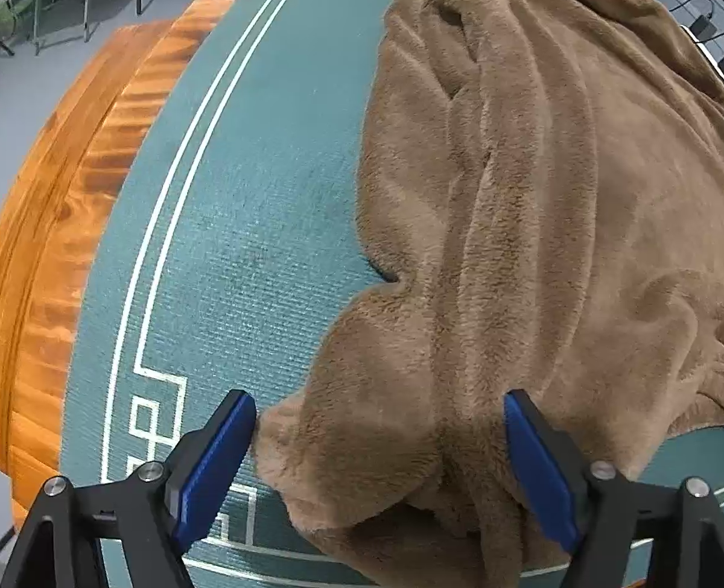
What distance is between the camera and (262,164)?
181 mm

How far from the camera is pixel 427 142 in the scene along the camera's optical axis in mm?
169

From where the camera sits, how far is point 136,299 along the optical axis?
0.153m

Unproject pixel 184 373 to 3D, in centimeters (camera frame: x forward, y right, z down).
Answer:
(14.7, -7.8, 3.4)

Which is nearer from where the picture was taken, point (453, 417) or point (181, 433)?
point (453, 417)

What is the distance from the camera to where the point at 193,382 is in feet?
0.480

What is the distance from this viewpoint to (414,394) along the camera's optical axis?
12.3cm

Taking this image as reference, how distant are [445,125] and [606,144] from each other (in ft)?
0.424

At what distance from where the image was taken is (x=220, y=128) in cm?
18.5

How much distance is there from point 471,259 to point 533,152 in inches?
2.27

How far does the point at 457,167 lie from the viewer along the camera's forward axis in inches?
6.28

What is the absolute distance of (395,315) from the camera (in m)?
0.136

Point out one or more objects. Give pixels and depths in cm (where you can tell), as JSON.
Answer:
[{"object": "green table mat", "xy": [262, 222], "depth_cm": 17.1}, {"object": "large brown fleece garment", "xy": [553, 199]}]

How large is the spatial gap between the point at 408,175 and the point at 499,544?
0.157m

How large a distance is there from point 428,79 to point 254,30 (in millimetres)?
142

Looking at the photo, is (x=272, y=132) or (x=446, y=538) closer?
(x=446, y=538)

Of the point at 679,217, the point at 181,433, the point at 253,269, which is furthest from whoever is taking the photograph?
the point at 679,217

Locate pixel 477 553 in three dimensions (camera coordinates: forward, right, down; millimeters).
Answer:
(112, 43, 100)
